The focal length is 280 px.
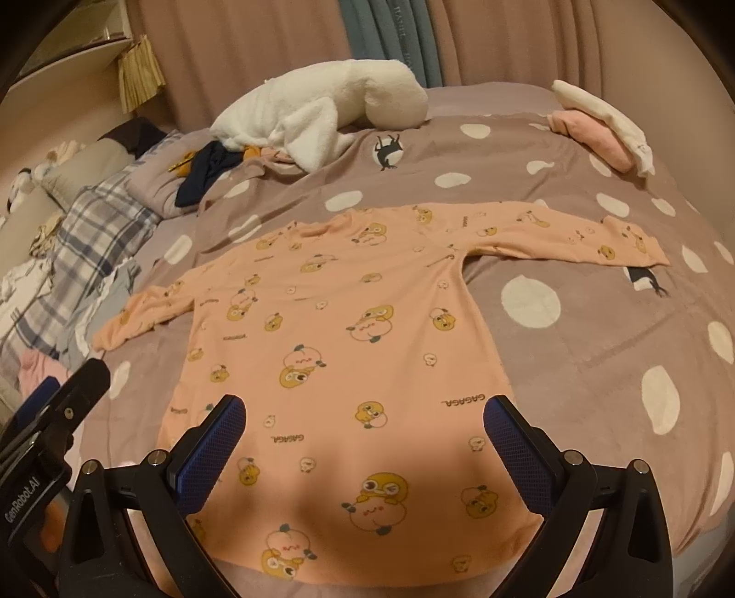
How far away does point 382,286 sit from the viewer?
0.288 metres

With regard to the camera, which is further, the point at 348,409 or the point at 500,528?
the point at 348,409

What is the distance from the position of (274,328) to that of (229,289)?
4.34 inches

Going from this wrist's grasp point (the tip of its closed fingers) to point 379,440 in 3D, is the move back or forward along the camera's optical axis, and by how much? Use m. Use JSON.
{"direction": "forward", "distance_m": 0.062}

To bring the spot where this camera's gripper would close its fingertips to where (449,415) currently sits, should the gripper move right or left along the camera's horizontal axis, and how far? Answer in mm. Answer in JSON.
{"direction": "right", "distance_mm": 60}

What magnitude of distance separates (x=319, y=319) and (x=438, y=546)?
0.223m

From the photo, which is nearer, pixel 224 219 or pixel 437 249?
pixel 437 249

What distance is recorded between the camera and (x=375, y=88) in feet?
1.359

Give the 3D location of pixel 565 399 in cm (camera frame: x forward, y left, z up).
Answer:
(17.6, -15.7, -6.7)

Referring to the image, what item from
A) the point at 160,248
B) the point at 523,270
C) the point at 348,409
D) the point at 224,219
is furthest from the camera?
the point at 160,248

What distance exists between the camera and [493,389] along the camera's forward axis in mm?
198

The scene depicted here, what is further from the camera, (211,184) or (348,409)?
(211,184)

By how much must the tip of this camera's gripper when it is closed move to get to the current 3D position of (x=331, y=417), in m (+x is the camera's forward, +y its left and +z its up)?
(0.081, 0.028, -0.043)

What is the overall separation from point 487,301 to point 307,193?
386 millimetres

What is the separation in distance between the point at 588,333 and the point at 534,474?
0.699 feet

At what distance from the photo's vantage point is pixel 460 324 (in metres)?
0.241

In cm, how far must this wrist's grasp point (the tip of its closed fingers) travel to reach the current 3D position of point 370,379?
9.8

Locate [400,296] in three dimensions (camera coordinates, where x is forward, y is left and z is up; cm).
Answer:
(27.2, -3.3, 1.8)

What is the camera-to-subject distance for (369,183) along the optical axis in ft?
1.547

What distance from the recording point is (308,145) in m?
0.491

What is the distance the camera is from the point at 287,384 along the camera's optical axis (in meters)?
0.238

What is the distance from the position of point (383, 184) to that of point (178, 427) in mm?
470

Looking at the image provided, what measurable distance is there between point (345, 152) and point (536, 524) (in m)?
0.618

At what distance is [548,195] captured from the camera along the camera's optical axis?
349mm

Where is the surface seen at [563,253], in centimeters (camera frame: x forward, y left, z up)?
(27.2, -23.4, 7.4)

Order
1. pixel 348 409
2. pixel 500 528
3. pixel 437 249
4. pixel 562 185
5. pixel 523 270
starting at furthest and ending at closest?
pixel 562 185, pixel 437 249, pixel 523 270, pixel 348 409, pixel 500 528

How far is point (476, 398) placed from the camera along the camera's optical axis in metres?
0.197
